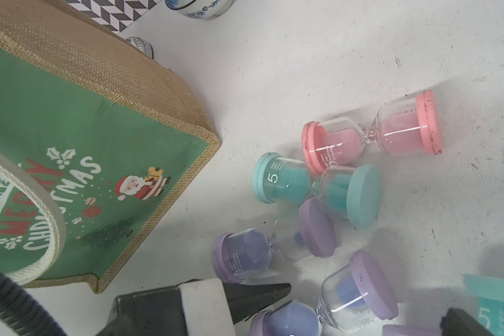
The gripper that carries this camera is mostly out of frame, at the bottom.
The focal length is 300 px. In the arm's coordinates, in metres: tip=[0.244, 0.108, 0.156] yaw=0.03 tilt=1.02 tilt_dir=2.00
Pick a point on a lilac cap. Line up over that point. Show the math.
Lilac cap: pixel (372, 284)
Spot straight below the gripper: (383, 322)
Gap right in the picture ≈ 0.000 m
Gap up in the picture ≈ 0.022 m
Picture right, in the arm's axes = (cos(yaw), sin(yaw)) = (cos(0.03), sin(0.03)) = (1.000, 0.030)
Picture up, in the arm's axes = (-sin(yaw), cos(yaw)) = (-0.030, 1.000)
Move = gap right × picture right + gap up × picture up = 0.000 × (1.000, 0.030) + 0.022 × (-0.030, 1.000) = (-0.001, 0.022) m
Goal = tip + move = (0.244, 0.108) + (-0.001, 0.022) = (0.243, 0.130) m
Distance to move = √((-0.001)² + 0.022²) = 0.022 m
Lined up already (within 0.02 m)? 0.022 ≥ 0.02, so no
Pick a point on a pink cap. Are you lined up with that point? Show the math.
Pink cap: pixel (426, 111)
Spot straight below the gripper: (383, 322)
Gap right in the picture ≈ 0.053 m
Gap up in the picture ≈ 0.122 m
Picture right, in the arm's axes = (cos(yaw), sin(yaw)) = (cos(0.03), sin(0.03)) = (1.000, 0.030)
Picture up, in the arm's axes = (-sin(yaw), cos(yaw)) = (-0.030, 1.000)
Move = gap right × picture right + gap up × picture up = 0.053 × (1.000, 0.030) + 0.122 × (-0.030, 1.000) = (0.049, 0.124) m
Goal = tip + move = (0.244, 0.108) + (0.049, 0.124) = (0.293, 0.232) m
Distance to move = √(0.049² + 0.124²) = 0.133 m
Lined up (within 0.02 m)? 0.133 ≥ 0.02, so no
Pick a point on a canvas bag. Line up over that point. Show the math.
Canvas bag: pixel (31, 142)
Spot straight below the gripper: (383, 322)
Gap right in the picture ≈ -0.231 m
Gap up in the picture ≈ 0.121 m
Picture right, in the arm's axes = (cos(yaw), sin(yaw)) = (cos(0.03), sin(0.03)) = (1.000, 0.030)
Picture up, in the arm's axes = (-sin(yaw), cos(yaw)) = (-0.030, 1.000)
Move = gap right × picture right + gap up × picture up = -0.231 × (1.000, 0.030) + 0.121 × (-0.030, 1.000) = (-0.235, 0.114) m
Goal = tip + move = (0.244, 0.108) + (-0.235, 0.114) = (0.009, 0.222) m
Distance to move = √((-0.235)² + 0.114²) = 0.261 m
Lined up already (within 0.02 m)? 0.261 ≥ 0.02, so no
